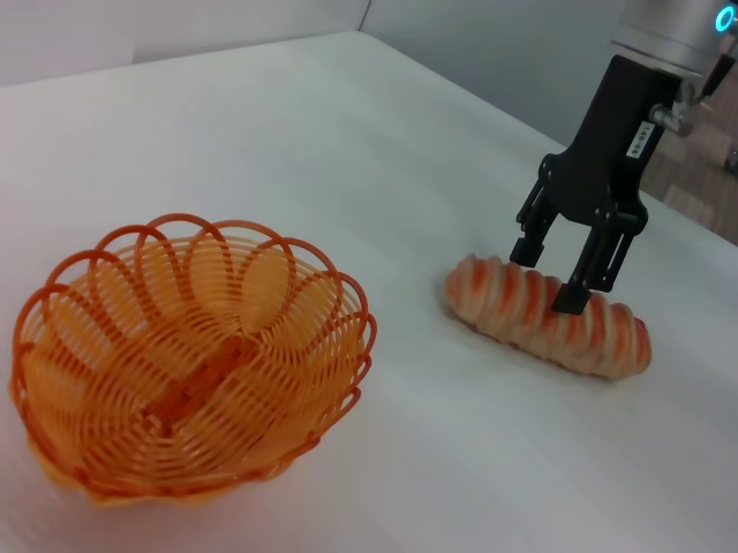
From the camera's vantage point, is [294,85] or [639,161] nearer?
[639,161]

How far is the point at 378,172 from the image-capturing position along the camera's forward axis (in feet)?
1.913

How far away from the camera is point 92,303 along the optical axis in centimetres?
29.8

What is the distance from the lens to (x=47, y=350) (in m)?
0.273

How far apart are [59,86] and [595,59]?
605mm

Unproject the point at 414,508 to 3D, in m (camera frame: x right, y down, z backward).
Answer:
(0.024, 0.104, -0.320)

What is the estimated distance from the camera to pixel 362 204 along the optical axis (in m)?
0.527

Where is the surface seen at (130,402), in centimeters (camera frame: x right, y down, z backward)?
(-9.6, 5.1, -29.4)

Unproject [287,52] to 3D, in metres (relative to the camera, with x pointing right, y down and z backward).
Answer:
(-0.075, -0.233, -0.720)

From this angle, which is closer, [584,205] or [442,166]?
[584,205]

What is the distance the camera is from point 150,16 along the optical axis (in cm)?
54.4

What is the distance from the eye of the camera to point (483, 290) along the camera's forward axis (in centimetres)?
43.3

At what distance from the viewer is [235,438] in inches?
11.86

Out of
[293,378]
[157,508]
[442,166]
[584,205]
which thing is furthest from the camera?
[442,166]

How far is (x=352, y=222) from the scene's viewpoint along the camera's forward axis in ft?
1.645

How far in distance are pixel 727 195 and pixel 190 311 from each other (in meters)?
3.162

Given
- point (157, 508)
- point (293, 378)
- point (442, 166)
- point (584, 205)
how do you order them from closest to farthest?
point (157, 508), point (293, 378), point (584, 205), point (442, 166)

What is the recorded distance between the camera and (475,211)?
1.949ft

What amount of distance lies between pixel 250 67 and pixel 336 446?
17.04 inches

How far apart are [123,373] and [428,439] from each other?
0.152 metres

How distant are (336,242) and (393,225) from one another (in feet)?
0.216

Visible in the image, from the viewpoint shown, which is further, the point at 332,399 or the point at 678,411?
the point at 678,411

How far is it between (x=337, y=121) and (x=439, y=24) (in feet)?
0.989
